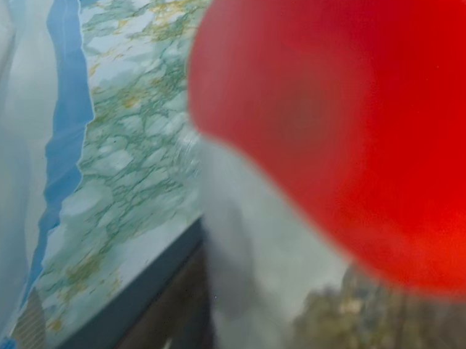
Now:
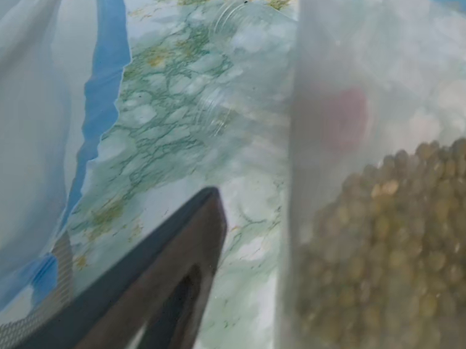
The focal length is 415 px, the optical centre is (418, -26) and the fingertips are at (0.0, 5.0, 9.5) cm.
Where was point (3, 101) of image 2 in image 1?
out of view
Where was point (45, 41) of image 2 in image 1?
out of view
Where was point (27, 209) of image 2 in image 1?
out of view
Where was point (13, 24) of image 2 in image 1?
out of view
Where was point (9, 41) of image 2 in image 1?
out of view
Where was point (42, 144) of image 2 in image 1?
out of view
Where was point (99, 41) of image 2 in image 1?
[59, 97]
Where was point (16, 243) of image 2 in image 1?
out of view
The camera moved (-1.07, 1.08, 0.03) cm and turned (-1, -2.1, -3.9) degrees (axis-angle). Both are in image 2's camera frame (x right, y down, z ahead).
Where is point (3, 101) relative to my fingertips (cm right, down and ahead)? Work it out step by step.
In image 1: out of view, so can't triangulate
Depth ≈ 13.3 cm
Right of the camera ≈ -13.4 cm
Down from the camera ≈ 3.9 cm
Offset = (right, down, depth) − fingertips = (-13.4, 3.9, 13.3) − (0.0, 5.0, 9.5) = (-13.4, -1.1, 3.8) cm
Between the fingers? no
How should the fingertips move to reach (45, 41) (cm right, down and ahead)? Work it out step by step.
In image 1: out of view, so can't triangulate
Depth ≈ 15.2 cm
Right of the camera ≈ -13.7 cm
Down from the camera ≈ 2.3 cm
Offset = (right, down, depth) − fingertips = (-13.7, 2.3, 15.2) − (0.0, 5.0, 9.5) = (-13.7, -2.7, 5.7) cm
Between the fingers? no
